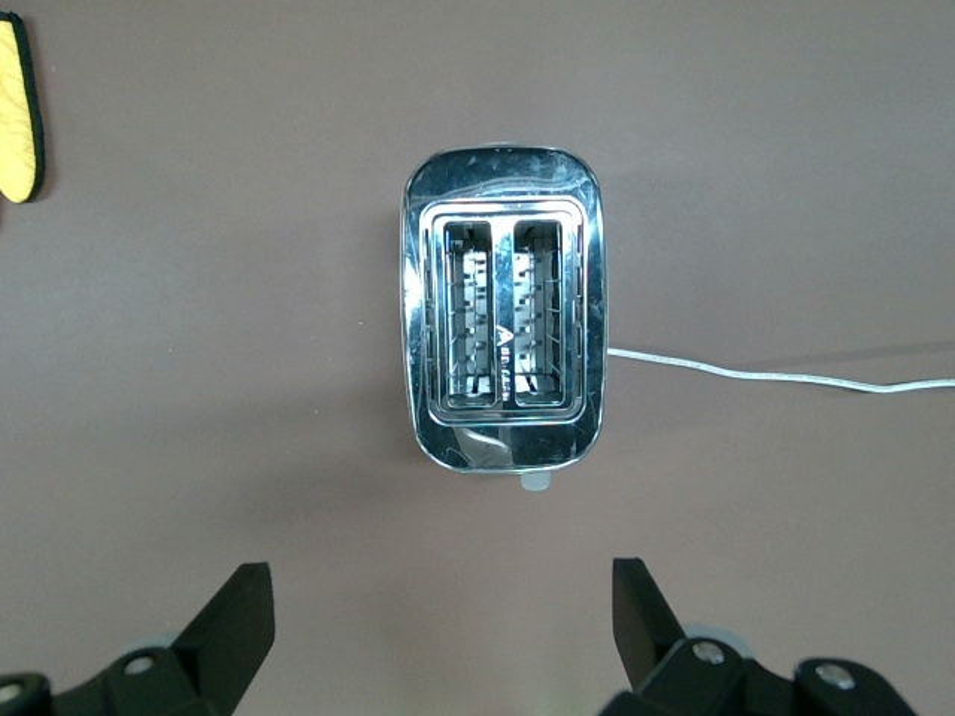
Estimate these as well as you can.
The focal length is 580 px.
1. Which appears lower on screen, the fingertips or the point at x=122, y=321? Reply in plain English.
In the picture, the fingertips appear lower than the point at x=122, y=321.
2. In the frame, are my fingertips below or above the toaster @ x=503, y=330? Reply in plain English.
The fingertips appear below the toaster @ x=503, y=330 in the frame.
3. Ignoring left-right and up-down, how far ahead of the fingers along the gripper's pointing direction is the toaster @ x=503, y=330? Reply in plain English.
About 279 millimetres, forward only.
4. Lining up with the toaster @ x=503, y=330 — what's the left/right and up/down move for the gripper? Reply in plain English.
Needs 30 millimetres right and 50 millimetres up to point at the toaster @ x=503, y=330.
